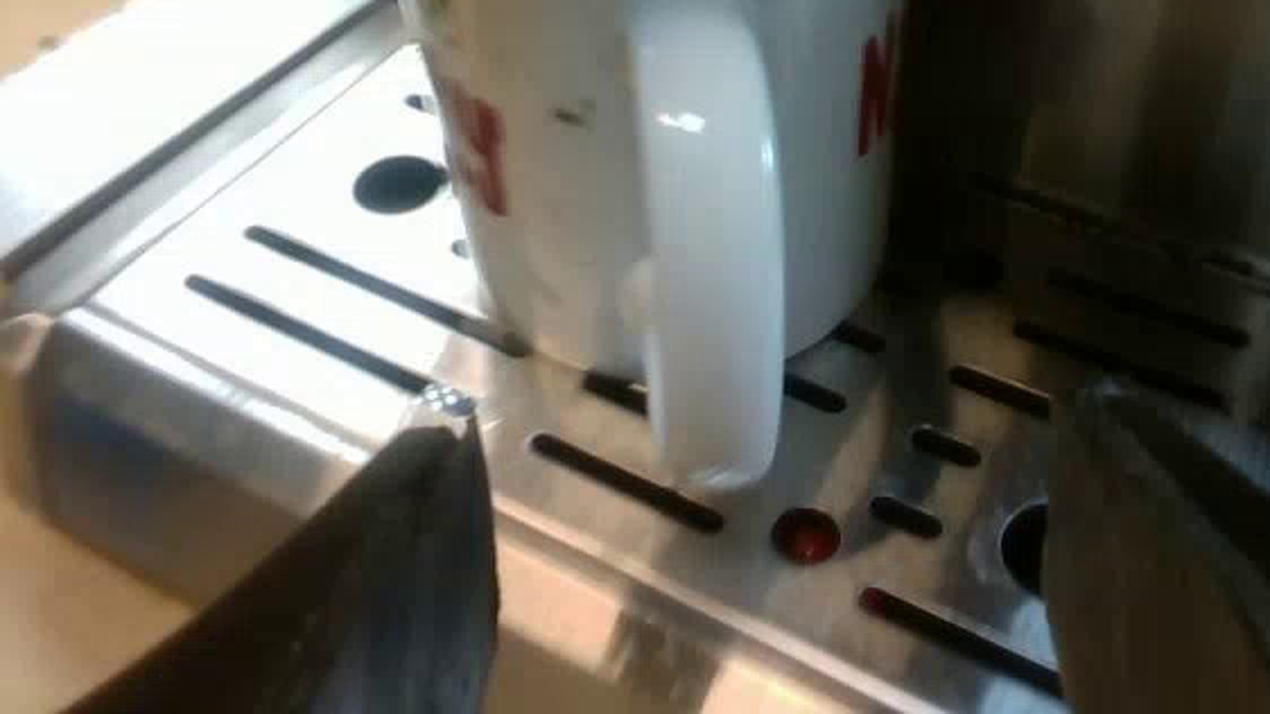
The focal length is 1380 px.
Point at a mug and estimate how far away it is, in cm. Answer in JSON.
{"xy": [642, 14], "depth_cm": 18.0}
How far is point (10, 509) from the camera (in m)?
0.279
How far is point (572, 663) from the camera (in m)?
0.208
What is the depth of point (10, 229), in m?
0.275
